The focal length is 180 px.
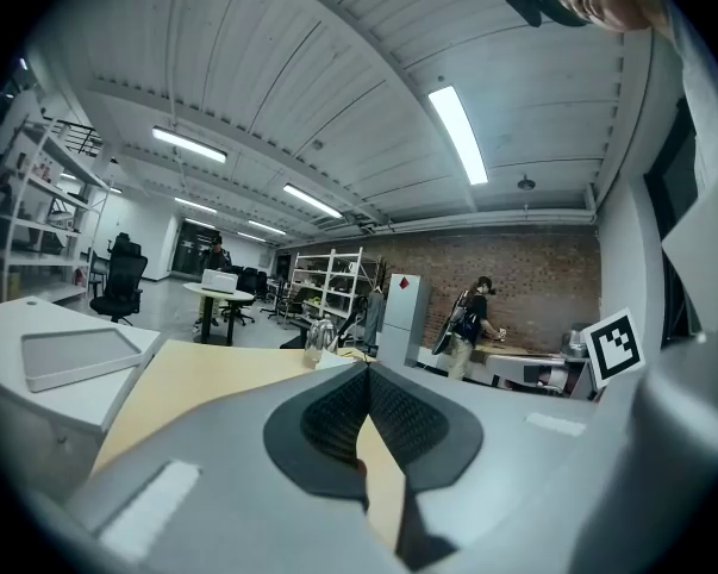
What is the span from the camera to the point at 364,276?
3.691 m

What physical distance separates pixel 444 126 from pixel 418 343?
2.963 metres

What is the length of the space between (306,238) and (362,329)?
3622 mm

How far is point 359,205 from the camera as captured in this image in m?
3.180

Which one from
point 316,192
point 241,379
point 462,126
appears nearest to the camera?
point 241,379

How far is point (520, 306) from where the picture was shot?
2051 millimetres

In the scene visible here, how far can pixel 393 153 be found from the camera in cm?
189.0

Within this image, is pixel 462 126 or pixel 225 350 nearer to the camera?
pixel 225 350

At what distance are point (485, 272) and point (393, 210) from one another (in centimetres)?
209.4

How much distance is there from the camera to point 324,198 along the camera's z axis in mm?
3405

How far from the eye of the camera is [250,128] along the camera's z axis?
1.632m

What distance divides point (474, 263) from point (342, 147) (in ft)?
8.611

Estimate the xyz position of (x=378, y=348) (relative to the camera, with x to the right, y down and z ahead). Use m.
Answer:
(0.341, 1.116, 3.170)

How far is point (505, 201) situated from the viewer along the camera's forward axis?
84.79 inches

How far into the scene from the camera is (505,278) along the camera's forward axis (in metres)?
2.246

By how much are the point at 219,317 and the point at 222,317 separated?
49 mm

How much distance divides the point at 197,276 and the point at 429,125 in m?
7.072

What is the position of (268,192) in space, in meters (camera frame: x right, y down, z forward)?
(-2.017, -2.073, 3.453)

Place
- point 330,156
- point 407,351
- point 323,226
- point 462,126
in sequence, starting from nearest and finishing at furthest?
point 462,126 < point 330,156 < point 407,351 < point 323,226

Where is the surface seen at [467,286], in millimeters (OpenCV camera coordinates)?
(1750, 4, 2639)

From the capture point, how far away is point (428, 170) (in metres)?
2.066

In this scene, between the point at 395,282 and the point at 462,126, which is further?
the point at 395,282

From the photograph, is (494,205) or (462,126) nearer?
(462,126)
